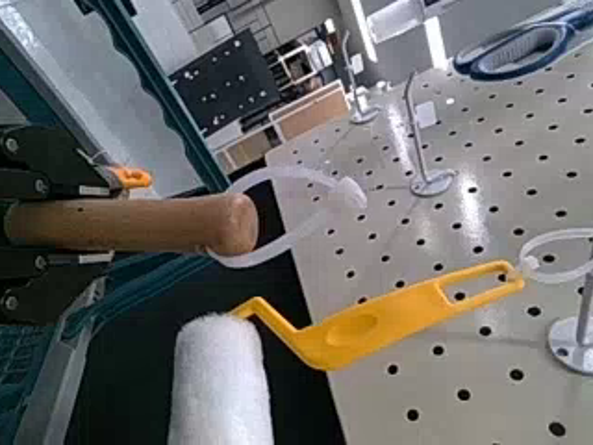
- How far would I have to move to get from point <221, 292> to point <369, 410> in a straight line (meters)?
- 0.198 m.
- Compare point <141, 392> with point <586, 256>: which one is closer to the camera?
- Point <586, 256>.
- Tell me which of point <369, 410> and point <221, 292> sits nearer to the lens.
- Point <369, 410>.
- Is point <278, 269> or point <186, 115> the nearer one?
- Point <186, 115>.
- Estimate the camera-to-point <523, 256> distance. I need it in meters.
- 0.166 m.
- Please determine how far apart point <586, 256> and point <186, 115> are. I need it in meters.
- 0.244 m.
